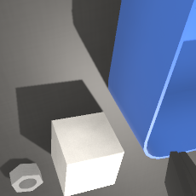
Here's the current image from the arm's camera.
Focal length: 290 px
[request] Identify whichever of the block at (85, 152) and the nut at (25, 173) lies farther from the camera.
[reply] The nut.
[request] Please tell me whether the spot at (150, 48) or the spot at (118, 76) is farther from the camera.
[reply] The spot at (118, 76).
[request] Estimate depth: the spot at (130, 25). I need it in m.
[reply] About 0.180 m.
[request] I want to know how far the spot at (13, 16) is from the camera. I need it in m.
[reply] About 0.168 m.
[request] Looking at this photo, what's the depth of the spot at (113, 192)? I need it in m.
[reply] About 0.363 m.
[request] Compute the depth of the spot at (31, 141) in camera coordinates. I need it in m.
[reply] About 0.244 m.
